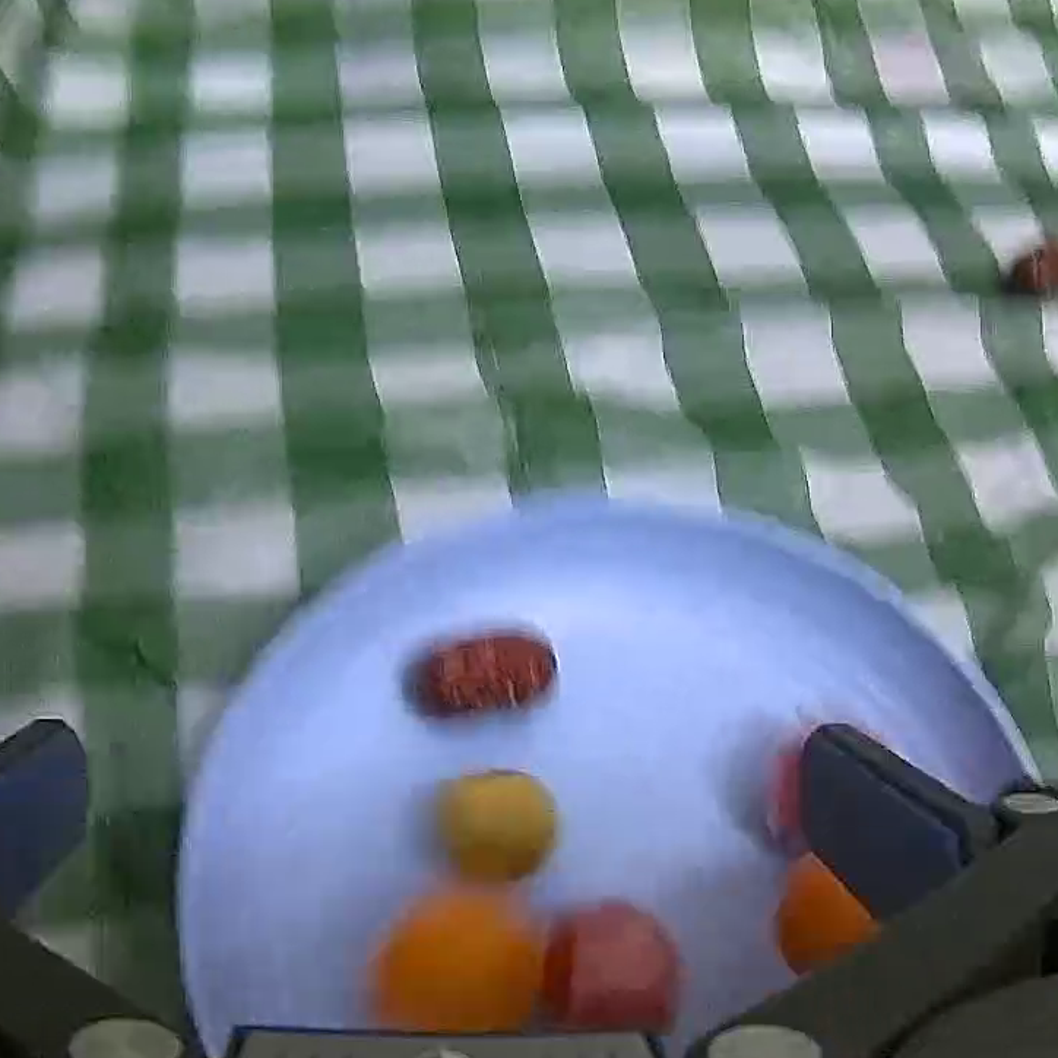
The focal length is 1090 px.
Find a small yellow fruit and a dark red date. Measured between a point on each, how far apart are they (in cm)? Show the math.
Small yellow fruit: at (496, 824), depth ≈ 22.5 cm
Dark red date: at (480, 674), depth ≈ 24.7 cm
Offset in the image plane ≈ 2.9 cm
Depth offset = 24.7 − 22.5 = 2.2 cm
Straight-line distance = √(offset in the image plane² + depth offset²) = √(2.9² + 2.2²) = 3.6 cm
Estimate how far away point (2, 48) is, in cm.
35.4
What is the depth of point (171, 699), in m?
0.252
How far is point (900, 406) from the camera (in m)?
0.332
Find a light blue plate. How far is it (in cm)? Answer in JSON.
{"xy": [630, 575], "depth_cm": 27.3}
